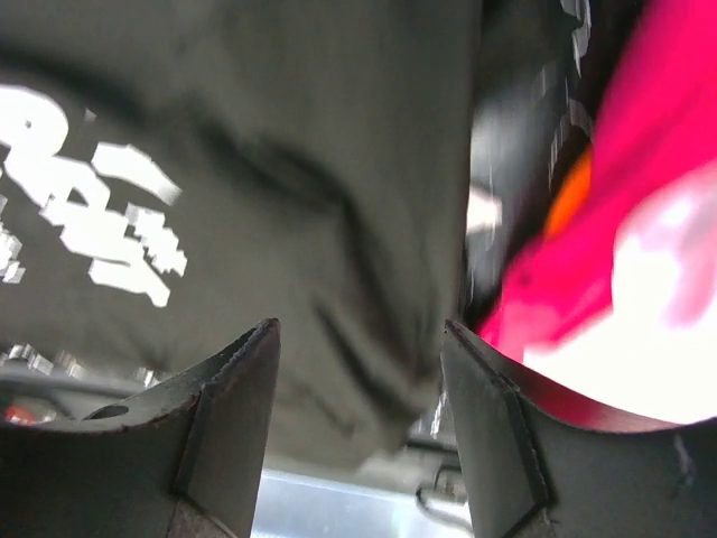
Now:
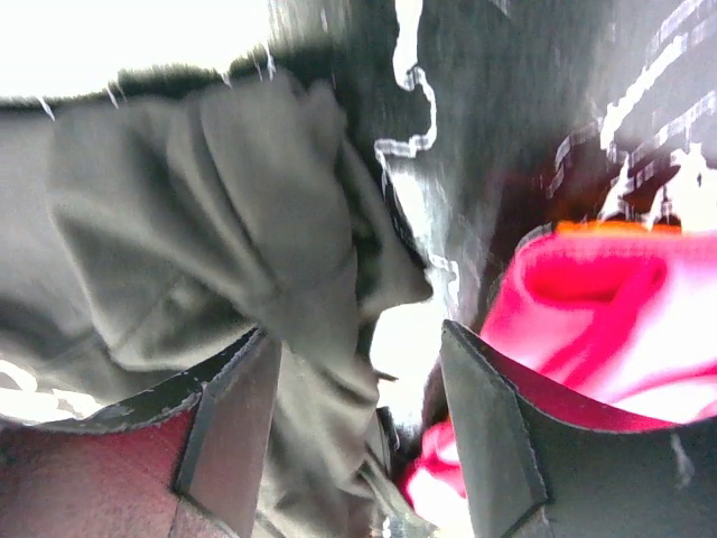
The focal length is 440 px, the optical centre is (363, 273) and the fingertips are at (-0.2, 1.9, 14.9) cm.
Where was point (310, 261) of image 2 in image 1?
out of view
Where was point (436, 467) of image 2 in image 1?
[527, 289]
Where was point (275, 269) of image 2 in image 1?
out of view
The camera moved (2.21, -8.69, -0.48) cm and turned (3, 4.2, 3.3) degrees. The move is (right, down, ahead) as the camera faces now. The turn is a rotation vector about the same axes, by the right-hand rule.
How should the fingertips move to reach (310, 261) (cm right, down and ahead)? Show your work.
In image 1: out of view, so can't triangulate
Estimated depth ≈ 14.4 cm
Right of the camera = (x - centre x) · depth / focal length = (310 - 363) · 14.4 / 440 = -1.7 cm
Down from the camera = (y - centre y) · depth / focal length = (261 - 273) · 14.4 / 440 = -0.4 cm
Offset = (right, down, depth) - fingertips = (-1.7, -0.4, 14.4) - (-0.2, 1.9, 14.9) = (-1.5, -2.3, -0.5) cm
Between the fingers? no
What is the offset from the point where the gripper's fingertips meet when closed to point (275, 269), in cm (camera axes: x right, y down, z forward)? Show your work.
In image 1: out of view, so can't triangulate
Estimated depth ≈ 14.5 cm
Right of the camera = (x - centre x) · depth / focal length = (275 - 363) · 14.5 / 440 = -2.9 cm
Down from the camera = (y - centre y) · depth / focal length = (269 - 273) · 14.5 / 440 = -0.1 cm
Offset = (right, down, depth) - fingertips = (-2.9, -0.1, 14.5) - (-0.2, 1.9, 14.9) = (-2.7, -2.0, -0.4) cm
Between the fingers? maybe
